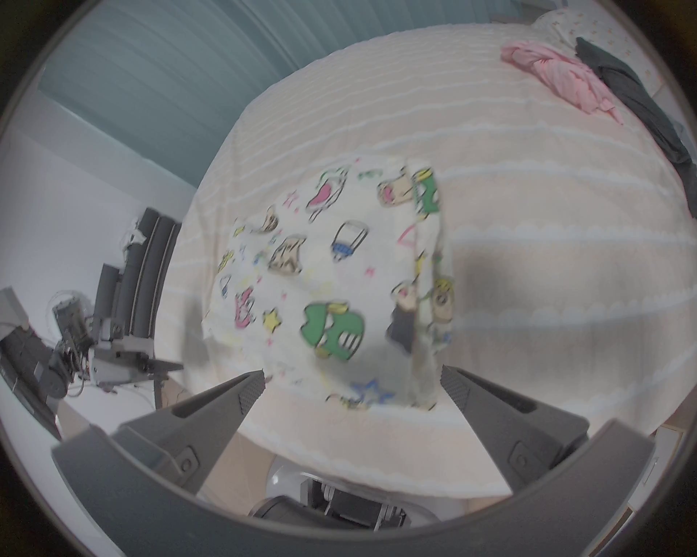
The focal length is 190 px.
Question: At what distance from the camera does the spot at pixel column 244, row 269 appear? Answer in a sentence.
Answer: The estimated depth of the spot at pixel column 244, row 269 from the camera is 0.202 metres.

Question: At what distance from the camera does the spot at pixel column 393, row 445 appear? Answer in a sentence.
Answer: The estimated depth of the spot at pixel column 393, row 445 from the camera is 0.127 metres.

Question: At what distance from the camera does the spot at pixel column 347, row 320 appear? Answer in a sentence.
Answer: The estimated depth of the spot at pixel column 347, row 320 from the camera is 0.132 metres.

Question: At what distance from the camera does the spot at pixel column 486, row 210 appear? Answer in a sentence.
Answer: The estimated depth of the spot at pixel column 486, row 210 from the camera is 0.146 metres.

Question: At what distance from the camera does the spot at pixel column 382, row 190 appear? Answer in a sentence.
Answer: The estimated depth of the spot at pixel column 382, row 190 from the camera is 0.152 metres.

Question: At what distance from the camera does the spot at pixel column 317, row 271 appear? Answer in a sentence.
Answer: The estimated depth of the spot at pixel column 317, row 271 from the camera is 0.153 metres.

